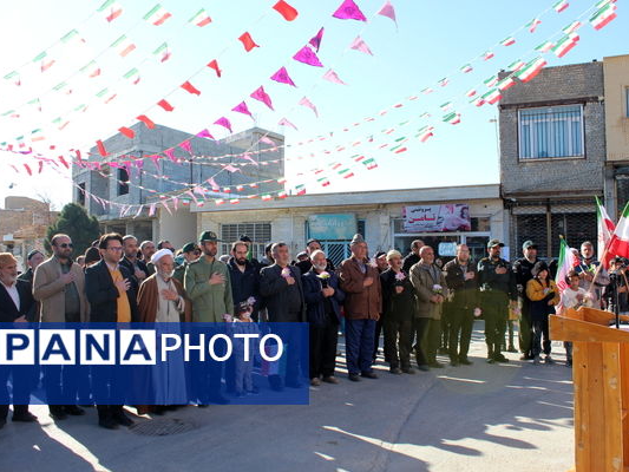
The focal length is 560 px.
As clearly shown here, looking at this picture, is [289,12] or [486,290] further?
[486,290]

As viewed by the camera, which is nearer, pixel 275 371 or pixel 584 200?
pixel 275 371

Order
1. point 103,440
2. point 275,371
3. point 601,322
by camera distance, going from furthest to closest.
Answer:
1. point 275,371
2. point 103,440
3. point 601,322

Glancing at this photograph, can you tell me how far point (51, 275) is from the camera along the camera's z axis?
6.09m

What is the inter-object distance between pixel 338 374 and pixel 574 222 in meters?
13.1

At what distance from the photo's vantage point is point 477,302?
907cm

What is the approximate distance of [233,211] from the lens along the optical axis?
77.0 feet

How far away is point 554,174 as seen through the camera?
18358 mm

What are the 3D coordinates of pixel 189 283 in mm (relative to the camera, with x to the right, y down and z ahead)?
(-1497, 573, 6749)

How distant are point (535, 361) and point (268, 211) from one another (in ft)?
49.4

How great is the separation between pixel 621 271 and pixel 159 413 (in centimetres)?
731

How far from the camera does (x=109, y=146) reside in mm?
30161

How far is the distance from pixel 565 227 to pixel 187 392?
15363 millimetres

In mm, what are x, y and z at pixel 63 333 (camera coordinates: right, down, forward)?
(-2746, 1065, 6196)

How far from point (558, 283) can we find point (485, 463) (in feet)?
17.3

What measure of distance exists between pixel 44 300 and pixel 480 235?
15081 mm

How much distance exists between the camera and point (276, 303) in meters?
7.45

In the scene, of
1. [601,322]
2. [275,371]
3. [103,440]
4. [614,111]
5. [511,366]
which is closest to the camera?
[601,322]

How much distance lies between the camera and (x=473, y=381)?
769 cm

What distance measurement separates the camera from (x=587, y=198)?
17912mm

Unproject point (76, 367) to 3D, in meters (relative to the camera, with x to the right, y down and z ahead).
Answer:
(-2.61, 1.44, 6.20)

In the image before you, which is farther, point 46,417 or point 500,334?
point 500,334

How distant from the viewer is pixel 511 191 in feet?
61.3
